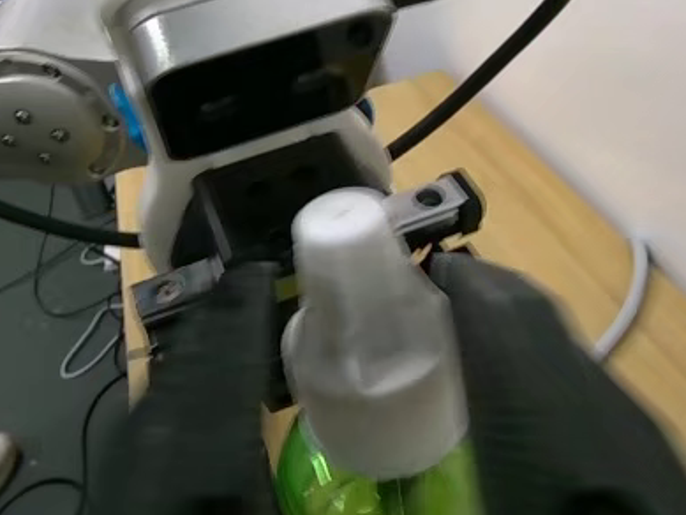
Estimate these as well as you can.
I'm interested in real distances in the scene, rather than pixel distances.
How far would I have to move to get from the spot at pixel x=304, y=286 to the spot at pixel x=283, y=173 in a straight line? Close to 4.9 cm.
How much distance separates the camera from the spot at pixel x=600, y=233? Maybe 41.8 cm.
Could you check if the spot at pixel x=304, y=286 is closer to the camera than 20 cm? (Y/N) Y
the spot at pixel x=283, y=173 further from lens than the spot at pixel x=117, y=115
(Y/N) N
